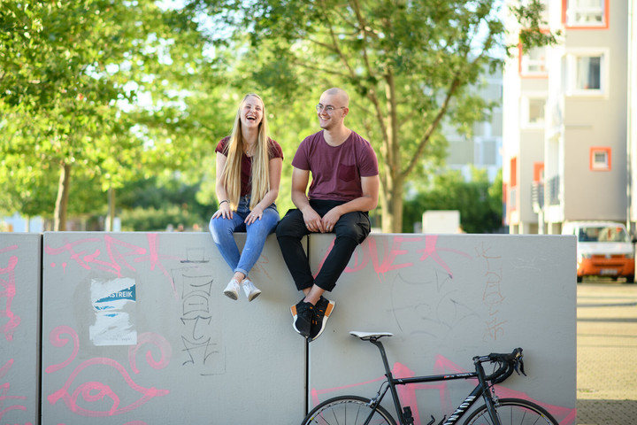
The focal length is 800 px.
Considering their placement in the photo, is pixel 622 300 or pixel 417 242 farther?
pixel 622 300

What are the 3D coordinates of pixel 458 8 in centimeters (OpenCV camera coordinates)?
(294, -428, 1681)

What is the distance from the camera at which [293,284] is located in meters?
5.33

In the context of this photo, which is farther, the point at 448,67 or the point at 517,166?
the point at 517,166

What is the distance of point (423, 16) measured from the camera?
1605cm

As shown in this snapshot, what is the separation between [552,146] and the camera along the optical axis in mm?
36250

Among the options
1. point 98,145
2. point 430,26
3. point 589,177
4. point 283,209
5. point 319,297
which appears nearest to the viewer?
point 319,297

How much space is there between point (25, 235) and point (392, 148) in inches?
554

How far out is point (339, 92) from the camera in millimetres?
5398

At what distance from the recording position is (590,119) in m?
31.9

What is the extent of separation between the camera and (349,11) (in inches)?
733

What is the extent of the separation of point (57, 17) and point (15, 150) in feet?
27.5

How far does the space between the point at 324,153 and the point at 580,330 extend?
8.89 meters

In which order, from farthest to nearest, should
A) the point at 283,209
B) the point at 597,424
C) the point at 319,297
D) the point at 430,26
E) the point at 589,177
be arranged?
1. the point at 283,209
2. the point at 589,177
3. the point at 430,26
4. the point at 597,424
5. the point at 319,297

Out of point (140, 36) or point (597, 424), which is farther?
point (140, 36)

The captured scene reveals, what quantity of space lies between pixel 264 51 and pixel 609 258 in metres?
12.6

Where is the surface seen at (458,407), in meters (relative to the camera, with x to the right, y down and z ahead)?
(0.86, 1.20, 4.93)

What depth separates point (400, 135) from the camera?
29.3 metres

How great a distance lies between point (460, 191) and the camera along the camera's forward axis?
2502 inches

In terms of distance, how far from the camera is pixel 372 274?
534 cm

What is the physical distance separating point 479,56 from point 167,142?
9.28m

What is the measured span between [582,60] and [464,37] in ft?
56.4

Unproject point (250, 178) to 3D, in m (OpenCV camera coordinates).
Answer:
(-0.47, -0.24, 5.61)
